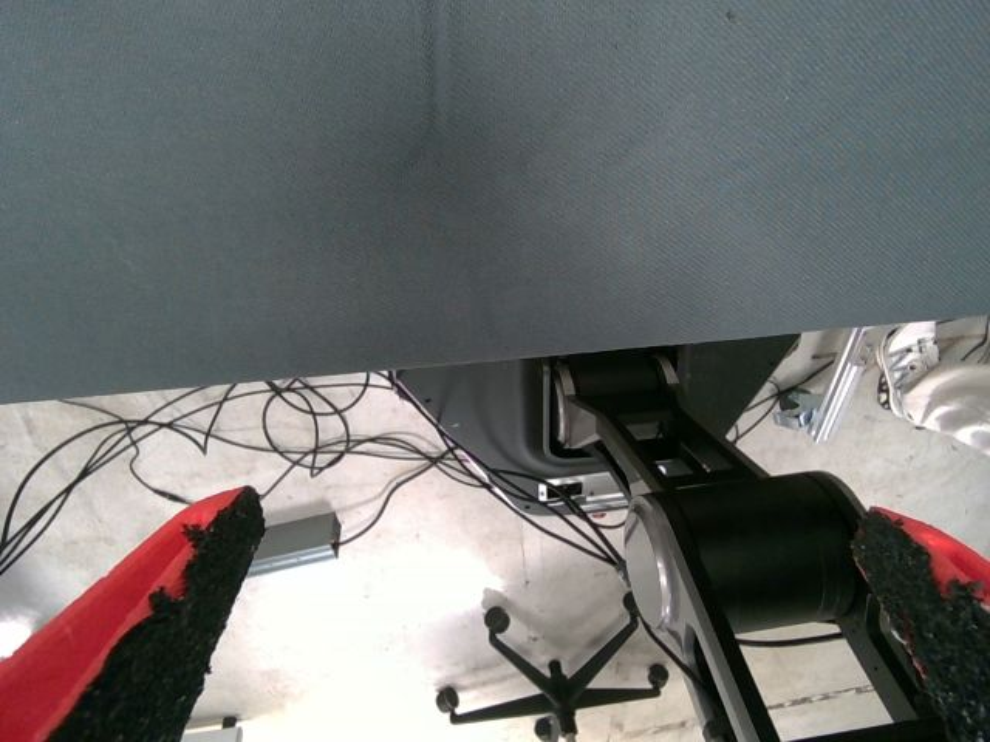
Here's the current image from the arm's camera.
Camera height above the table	14.9 cm
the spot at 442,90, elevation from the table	0.0 cm
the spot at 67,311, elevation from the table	0.0 cm
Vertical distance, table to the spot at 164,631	10.1 cm
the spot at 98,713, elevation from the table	11.1 cm
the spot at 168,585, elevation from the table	9.7 cm
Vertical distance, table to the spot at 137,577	9.7 cm
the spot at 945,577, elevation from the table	10.8 cm
